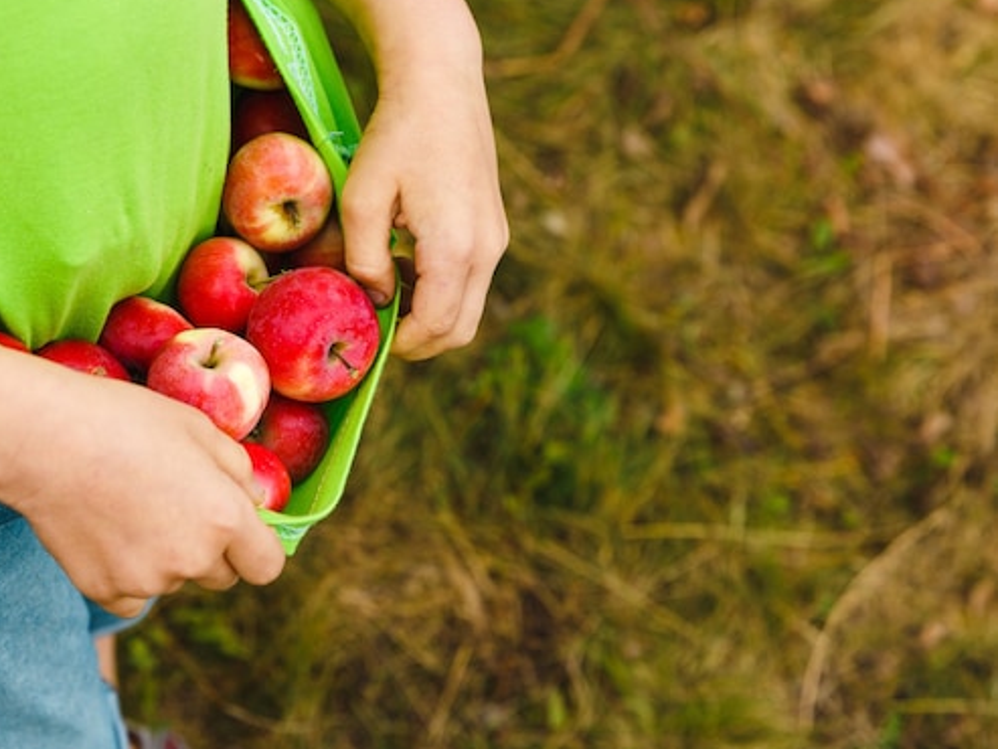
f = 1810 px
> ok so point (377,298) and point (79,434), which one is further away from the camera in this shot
point (377,298)
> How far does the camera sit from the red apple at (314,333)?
31.4 inches
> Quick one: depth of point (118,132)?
28.7 inches
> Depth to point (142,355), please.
32.3 inches
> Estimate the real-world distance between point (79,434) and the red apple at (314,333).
5.5 inches
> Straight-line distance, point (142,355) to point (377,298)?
4.4 inches
